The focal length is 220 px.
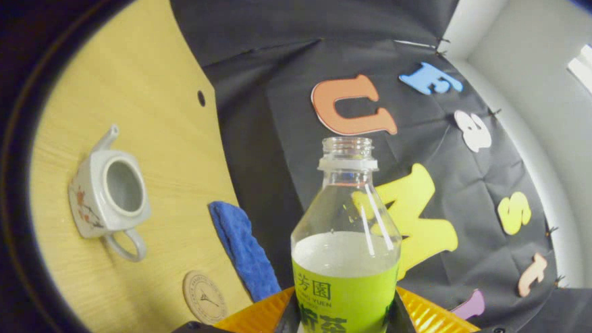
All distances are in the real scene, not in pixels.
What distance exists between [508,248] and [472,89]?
1.127 meters

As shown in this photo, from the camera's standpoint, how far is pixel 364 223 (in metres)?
0.092

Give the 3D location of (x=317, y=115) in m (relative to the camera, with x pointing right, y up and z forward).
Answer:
(0.073, 0.215, 0.788)

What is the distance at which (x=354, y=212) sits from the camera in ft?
0.312

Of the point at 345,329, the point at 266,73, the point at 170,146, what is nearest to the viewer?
the point at 345,329

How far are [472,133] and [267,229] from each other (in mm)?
1018

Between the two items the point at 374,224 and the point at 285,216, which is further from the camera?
the point at 285,216

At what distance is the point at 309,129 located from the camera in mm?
756

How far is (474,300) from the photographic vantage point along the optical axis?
0.418 meters

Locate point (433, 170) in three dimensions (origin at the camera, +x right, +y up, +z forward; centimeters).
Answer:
(50.7, -0.5, 69.3)

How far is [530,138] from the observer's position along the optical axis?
0.955 m

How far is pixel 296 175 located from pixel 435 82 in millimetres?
982

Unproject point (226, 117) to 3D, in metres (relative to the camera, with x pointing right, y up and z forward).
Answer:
(-0.280, 0.221, 0.802)

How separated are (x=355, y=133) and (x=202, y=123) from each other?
52.4 centimetres

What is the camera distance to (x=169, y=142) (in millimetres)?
370

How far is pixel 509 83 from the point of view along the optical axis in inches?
42.80

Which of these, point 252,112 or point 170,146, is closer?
point 170,146

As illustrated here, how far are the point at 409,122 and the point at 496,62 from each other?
5.526 ft

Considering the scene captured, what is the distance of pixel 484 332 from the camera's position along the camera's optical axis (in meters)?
0.034

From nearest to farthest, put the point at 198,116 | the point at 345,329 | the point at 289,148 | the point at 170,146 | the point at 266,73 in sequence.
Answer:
the point at 345,329 → the point at 170,146 → the point at 198,116 → the point at 289,148 → the point at 266,73

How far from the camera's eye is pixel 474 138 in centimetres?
76.6

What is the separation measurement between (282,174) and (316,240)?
0.585m

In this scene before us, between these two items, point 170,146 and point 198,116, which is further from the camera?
point 198,116
